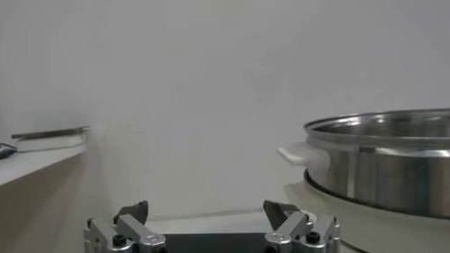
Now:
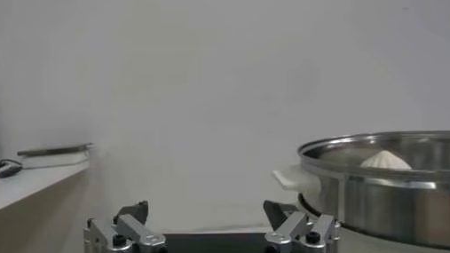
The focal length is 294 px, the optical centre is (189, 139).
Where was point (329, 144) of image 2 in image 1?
[336, 123]
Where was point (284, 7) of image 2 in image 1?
out of view
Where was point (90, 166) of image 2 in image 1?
[86, 149]
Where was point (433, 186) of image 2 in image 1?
[449, 154]
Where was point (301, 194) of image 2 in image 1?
[307, 172]
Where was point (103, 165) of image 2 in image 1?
[100, 149]
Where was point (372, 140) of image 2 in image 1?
[380, 119]
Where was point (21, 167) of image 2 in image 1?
[15, 150]
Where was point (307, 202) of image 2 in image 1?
[314, 180]
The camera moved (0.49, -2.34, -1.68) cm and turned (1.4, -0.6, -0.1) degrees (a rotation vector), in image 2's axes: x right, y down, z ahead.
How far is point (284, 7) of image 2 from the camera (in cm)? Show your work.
Match in image 1: out of view, so can't triangulate
Depth ≈ 64.8 cm
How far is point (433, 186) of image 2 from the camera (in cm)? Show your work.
Match in image 1: (449, 154)
Lens distortion: small
With the camera's turn undone = (449, 154) rotated by (-1.4, 0.6, 0.1) degrees = (455, 162)
Parallax in y = 162 - 186 = -24 px
Pixels from centre = 162 - 139 = 23 px
Depth = (focal length × move down - pixels from centre × move ahead) / parallax = (294 × (-2.34) - 23 × (-1.68)) / (-24) = (-687.96 - (-38.64)) / (-24) = -649.32 / (-24) = 27.1 cm
